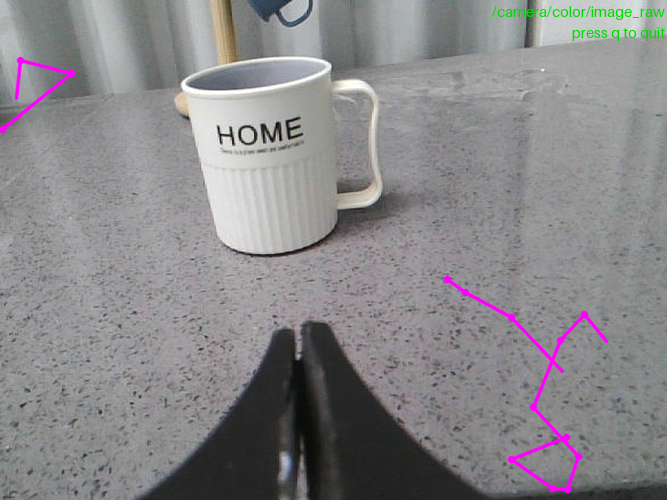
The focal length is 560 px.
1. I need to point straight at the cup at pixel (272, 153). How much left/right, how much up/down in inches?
Left 0.6 inches, up 0.1 inches
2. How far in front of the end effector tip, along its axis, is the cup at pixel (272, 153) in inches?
Roughly 7.0 inches
